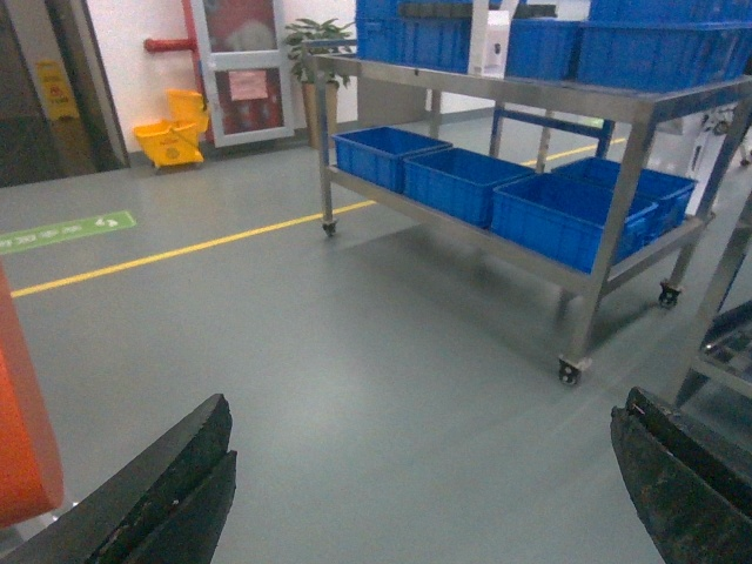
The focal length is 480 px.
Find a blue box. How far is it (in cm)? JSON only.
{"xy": [544, 46], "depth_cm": 151.5}
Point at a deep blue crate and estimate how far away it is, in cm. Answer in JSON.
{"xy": [371, 153], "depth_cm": 204.9}
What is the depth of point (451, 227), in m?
1.760
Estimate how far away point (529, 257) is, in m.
1.533
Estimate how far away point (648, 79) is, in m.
1.352
